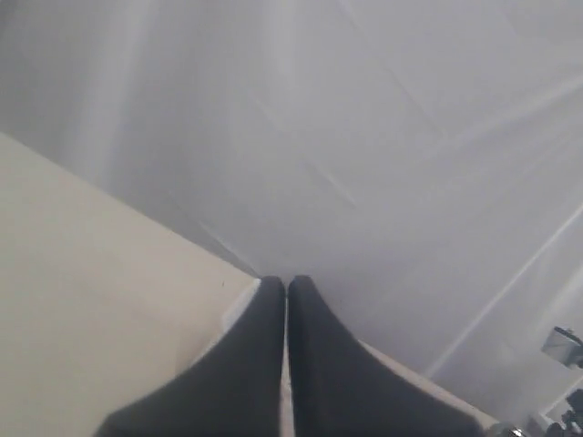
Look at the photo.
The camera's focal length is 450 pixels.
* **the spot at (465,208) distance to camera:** 39 inches.
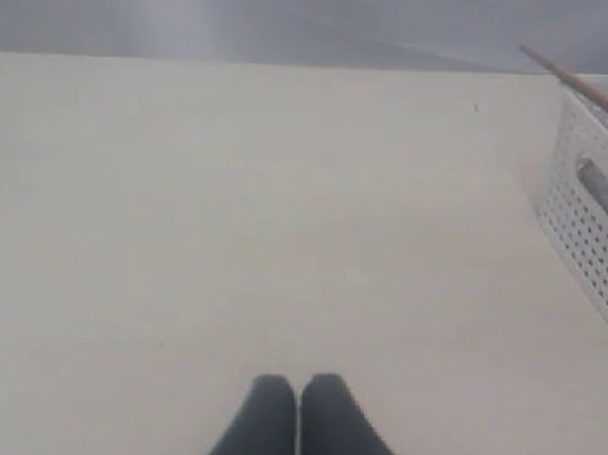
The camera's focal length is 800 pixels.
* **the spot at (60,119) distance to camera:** 22 inches.
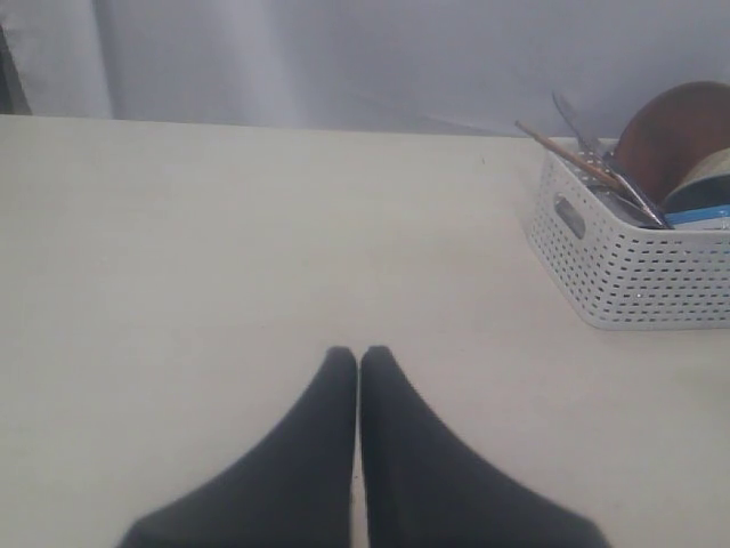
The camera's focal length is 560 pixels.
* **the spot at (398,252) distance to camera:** 18 inches.
